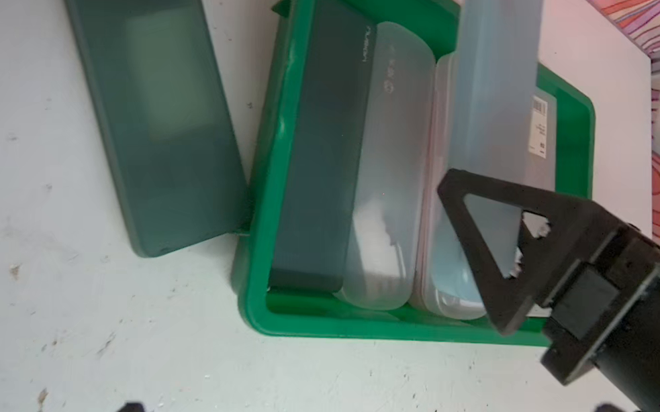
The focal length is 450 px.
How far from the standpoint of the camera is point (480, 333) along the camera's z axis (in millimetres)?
349

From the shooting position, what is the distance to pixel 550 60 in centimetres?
53.9

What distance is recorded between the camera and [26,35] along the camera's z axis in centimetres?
24.7

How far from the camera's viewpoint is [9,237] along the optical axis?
0.796 feet

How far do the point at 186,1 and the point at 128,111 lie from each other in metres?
0.071

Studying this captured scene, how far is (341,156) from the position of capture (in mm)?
321

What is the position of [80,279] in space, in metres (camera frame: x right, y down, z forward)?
(-0.134, 0.036, 0.260)

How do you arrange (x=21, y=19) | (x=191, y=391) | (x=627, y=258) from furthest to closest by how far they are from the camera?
(x=191, y=391) > (x=21, y=19) > (x=627, y=258)

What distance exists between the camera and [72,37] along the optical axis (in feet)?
0.847

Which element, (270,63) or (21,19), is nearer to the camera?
(21,19)

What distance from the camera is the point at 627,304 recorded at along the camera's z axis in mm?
182

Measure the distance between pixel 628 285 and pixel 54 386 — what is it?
28.2 cm

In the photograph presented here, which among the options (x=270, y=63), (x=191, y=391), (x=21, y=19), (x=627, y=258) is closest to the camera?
(x=627, y=258)

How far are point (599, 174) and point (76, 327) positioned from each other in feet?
2.047

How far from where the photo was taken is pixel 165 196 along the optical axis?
263mm

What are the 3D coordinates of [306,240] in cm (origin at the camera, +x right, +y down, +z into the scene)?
(-1.4, 2.0, 30.3)

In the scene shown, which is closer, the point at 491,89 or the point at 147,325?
the point at 491,89

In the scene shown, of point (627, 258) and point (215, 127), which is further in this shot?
point (215, 127)

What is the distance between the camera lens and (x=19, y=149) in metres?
0.245

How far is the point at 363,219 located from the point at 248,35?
0.149m

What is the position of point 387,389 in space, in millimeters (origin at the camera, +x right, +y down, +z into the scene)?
(49, 139, 376)

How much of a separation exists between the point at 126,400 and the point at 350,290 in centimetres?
14.7

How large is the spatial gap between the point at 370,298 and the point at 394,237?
4.9cm
